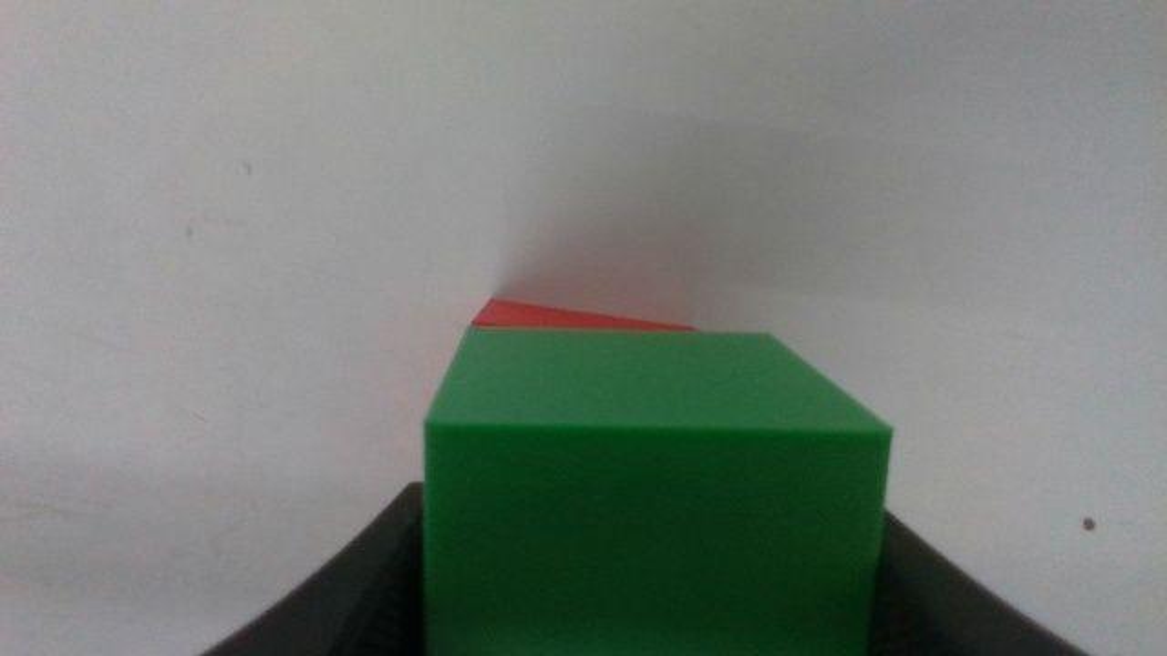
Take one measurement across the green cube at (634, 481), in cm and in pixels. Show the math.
Physical size: about 5.7 cm
Opposite edges: (425, 481), (885, 481)
Size in the image = 885 - 425 = 460 px
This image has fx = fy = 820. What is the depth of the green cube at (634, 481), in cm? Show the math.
Depth = focal length * physical size / size in the image = 820 * 5.7 / 460 = 10.2 cm
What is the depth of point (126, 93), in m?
0.188
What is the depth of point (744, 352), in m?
0.152
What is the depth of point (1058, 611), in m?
0.212
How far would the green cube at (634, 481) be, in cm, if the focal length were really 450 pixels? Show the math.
Depth = focal length * physical size / size in the image = 450 * 5.7 / 460 = 5.6 cm
